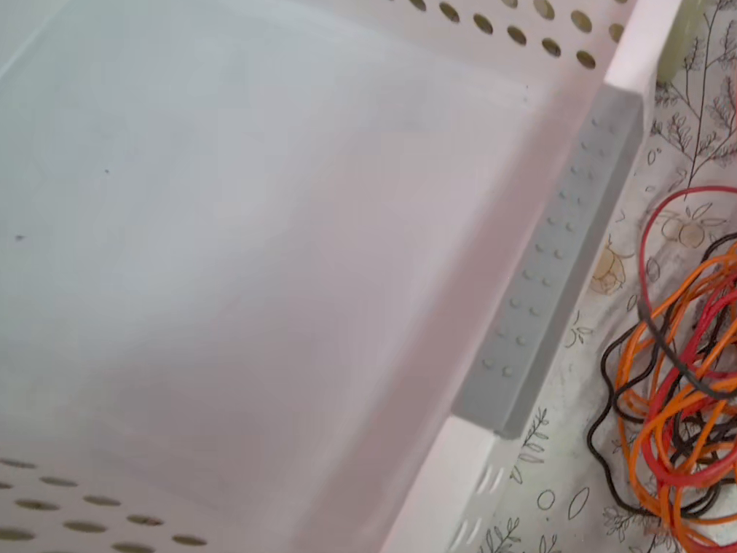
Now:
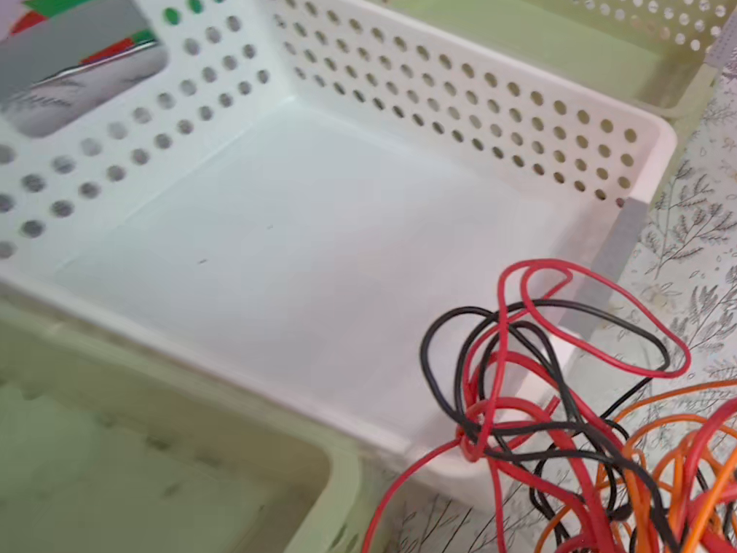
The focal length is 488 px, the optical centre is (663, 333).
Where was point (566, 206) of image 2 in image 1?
[535, 85]
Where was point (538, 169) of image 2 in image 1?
[483, 25]
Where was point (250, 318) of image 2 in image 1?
[91, 324]
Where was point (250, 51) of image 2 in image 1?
out of view
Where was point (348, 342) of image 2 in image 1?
[227, 352]
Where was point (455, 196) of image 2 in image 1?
[368, 85]
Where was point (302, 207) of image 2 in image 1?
[148, 131]
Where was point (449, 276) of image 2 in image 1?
[366, 227]
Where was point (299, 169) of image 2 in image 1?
[139, 66]
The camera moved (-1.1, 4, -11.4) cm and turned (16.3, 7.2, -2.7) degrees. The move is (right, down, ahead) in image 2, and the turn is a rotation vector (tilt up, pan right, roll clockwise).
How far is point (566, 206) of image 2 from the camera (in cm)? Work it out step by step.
Match in image 1: (535, 85)
Lens distortion: small, but non-square pixels can throw off triangulation
Estimated depth ≈ 33.6 cm
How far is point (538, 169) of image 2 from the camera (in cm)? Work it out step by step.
Match in image 1: (483, 25)
Lens distortion: small, but non-square pixels can throw off triangulation
Estimated depth ≈ 32.8 cm
